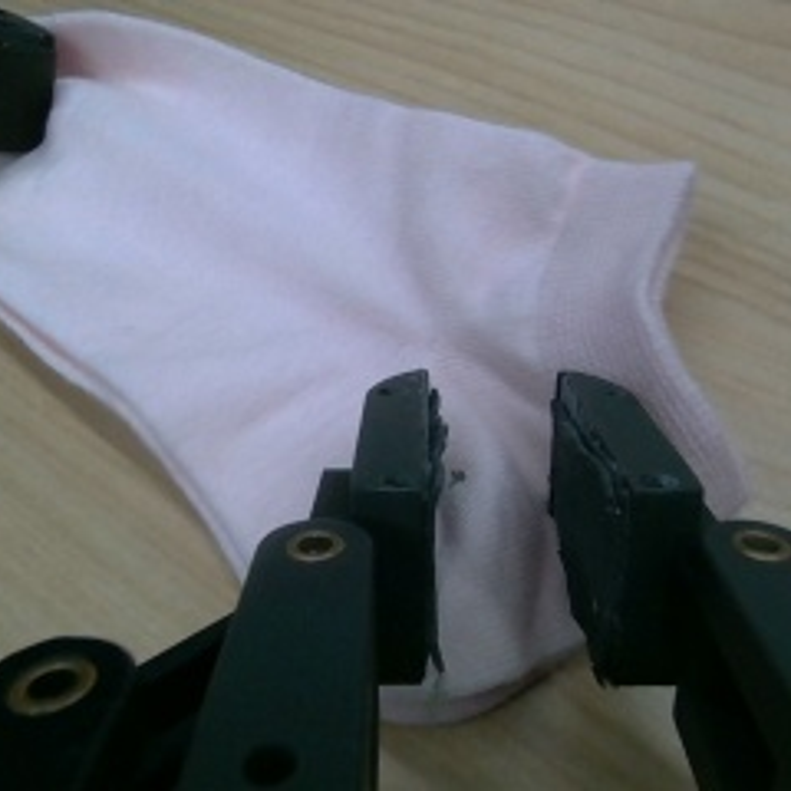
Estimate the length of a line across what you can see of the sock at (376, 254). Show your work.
Real size ≈ 7.9 cm
Endpoints: (158, 461), (511, 128)
Size in the image = √((511 - 158)² + (461 - 128)²) = 485 px
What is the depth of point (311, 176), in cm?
14.2
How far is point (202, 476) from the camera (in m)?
0.105
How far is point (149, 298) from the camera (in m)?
0.132
